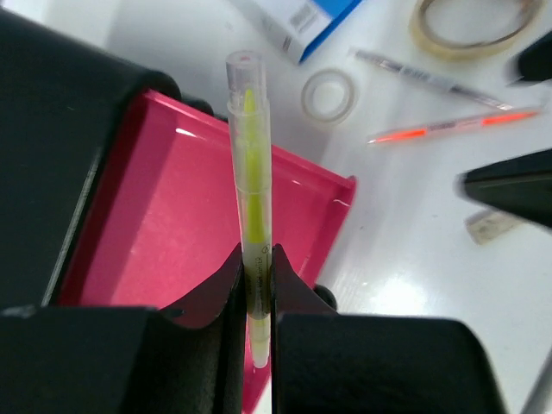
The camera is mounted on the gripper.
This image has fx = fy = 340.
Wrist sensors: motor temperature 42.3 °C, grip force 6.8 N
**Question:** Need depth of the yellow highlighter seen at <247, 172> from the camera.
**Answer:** 8.4 cm.

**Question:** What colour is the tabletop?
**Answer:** White

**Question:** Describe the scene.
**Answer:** A black gripper holds a clear pen-like highlighter with yellow ink upright in the middle of the view. Behind it is an open pink drawer or tray beside a black casing. On the white surface around it are rolls of tape, other pens and a blue and white box.

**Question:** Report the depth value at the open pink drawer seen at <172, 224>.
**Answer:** 23.3 cm.

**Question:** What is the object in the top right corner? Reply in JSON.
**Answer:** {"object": "roll of tape"}

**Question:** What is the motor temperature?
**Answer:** 42.3 °C

